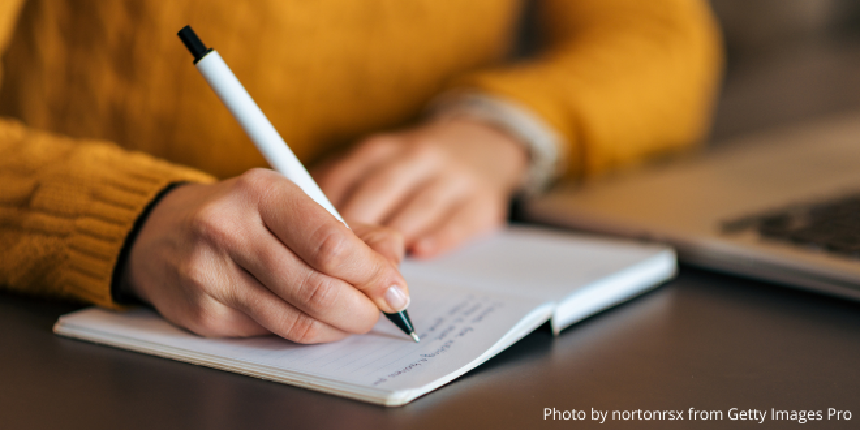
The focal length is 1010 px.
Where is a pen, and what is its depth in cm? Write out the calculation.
Position in the image: (265, 133)
Edges: (184, 29), (418, 339)
Size in pixels = sqrt((418 - 184)^2 + (339 - 29)^2) = 388 px
Real size ≈ 14.1 cm
Distance from the camera = focal length * real size / size in pixels = 1010 * 14.1 / 388 = 36.7 cm
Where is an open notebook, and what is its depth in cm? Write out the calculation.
Position in the image: (439, 315)
Edges: (59, 331), (674, 269)
Size in pixels = sqrt((674 - 59)^2 + (331 - 269)^2) = 618 px
Real size ≈ 23.5 cm
Distance from the camera = focal length * real size / size in pixels = 1010 * 23.5 / 618 = 38.4 cm
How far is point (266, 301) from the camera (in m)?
0.35
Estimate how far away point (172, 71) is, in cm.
53.1
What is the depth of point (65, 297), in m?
0.41
